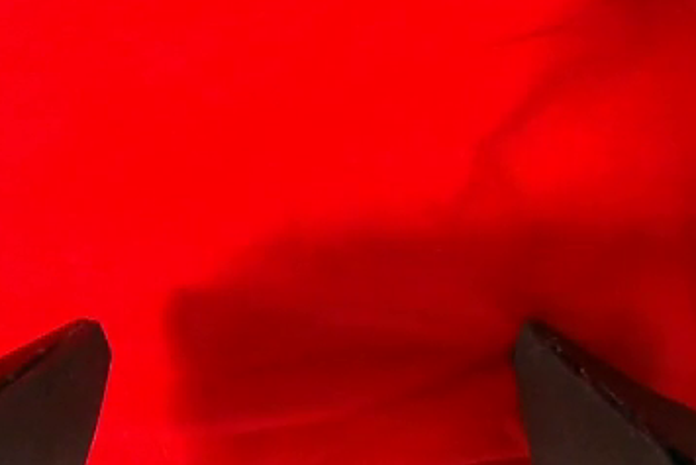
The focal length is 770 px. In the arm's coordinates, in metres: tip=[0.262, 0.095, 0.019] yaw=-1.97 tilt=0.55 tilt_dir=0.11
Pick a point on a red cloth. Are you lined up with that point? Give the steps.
Red cloth: pixel (300, 79)
Spot straight below the gripper: (327, 318)
Error right in the image ≈ -0.009 m
Error up in the image ≈ 0.046 m
Image right, in the arm's axes = (cos(yaw), sin(yaw)) = (cos(-1.97), sin(-1.97)) = (-0.389, -0.921)
Image up, in the arm's axes = (-sin(yaw), cos(yaw)) = (0.921, -0.389)
Move = error right × image right + error up × image up = -0.009 × (-0.389, -0.921) + 0.046 × (0.921, -0.389) = (0.046, -0.010) m
Target = tip + move = (0.262, 0.095) + (0.046, -0.010) = (0.308, 0.085) m
Length of the move = √(0.046² + (-0.010)²) = 0.047 m
Lined up (within 0.02 m)? 0.047 ≥ 0.02, so no
